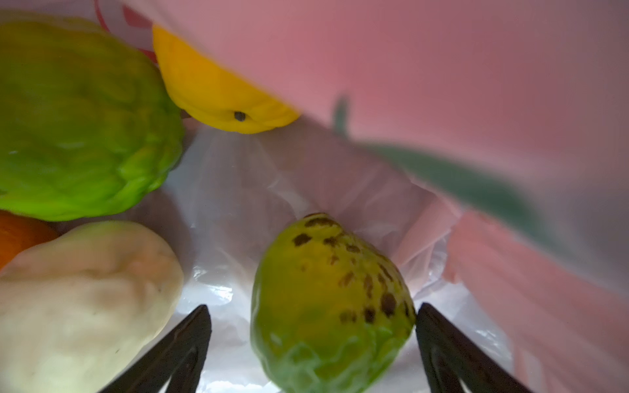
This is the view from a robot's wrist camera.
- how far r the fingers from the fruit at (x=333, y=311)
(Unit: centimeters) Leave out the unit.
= 2.2
